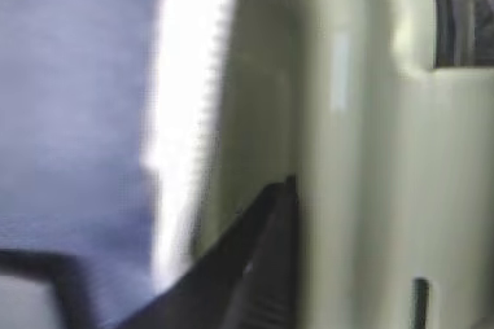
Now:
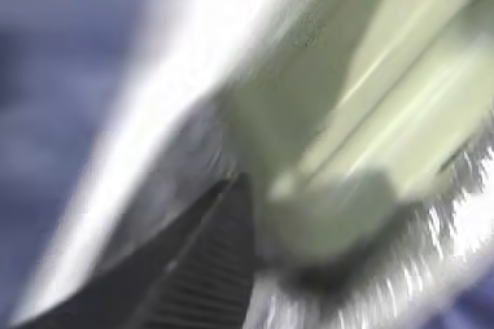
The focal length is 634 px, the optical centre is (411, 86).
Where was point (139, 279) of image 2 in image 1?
on the gripper
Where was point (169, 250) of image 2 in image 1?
on the gripper
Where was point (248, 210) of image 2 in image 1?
on the gripper
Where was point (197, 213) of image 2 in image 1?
on the gripper
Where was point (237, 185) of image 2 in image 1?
on the gripper
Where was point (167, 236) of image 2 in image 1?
on the gripper
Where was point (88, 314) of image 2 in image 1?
on the gripper
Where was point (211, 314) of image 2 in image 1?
on the gripper
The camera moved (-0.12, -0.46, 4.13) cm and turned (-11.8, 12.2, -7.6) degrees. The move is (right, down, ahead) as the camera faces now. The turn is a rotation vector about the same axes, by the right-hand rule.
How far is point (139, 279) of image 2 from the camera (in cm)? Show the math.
Same point in image 1: it moves with the camera, so can't triangulate
Estimated depth ≈ 8.3 cm
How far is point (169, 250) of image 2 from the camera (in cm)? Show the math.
Same point in image 1: it moves with the camera, so can't triangulate
Estimated depth ≈ 9.0 cm
